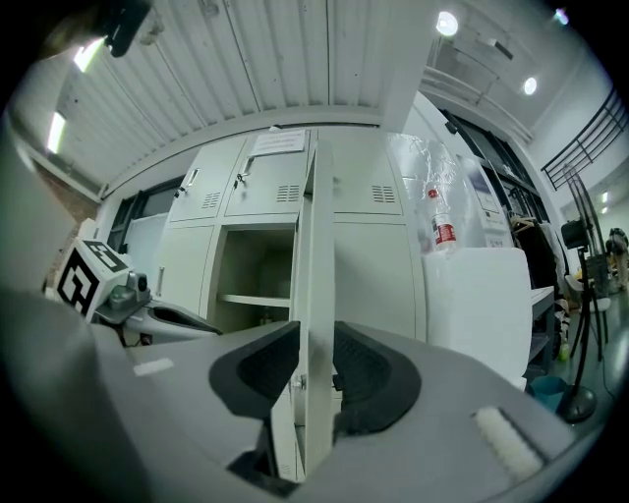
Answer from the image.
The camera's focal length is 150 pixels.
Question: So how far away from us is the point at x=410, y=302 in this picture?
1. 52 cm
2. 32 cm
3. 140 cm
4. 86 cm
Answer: 2

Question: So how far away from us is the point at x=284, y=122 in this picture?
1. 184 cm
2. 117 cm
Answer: 2

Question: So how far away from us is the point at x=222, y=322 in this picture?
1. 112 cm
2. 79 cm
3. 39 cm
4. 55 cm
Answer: 3

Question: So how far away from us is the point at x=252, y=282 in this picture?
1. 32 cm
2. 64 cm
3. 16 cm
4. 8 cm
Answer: 2

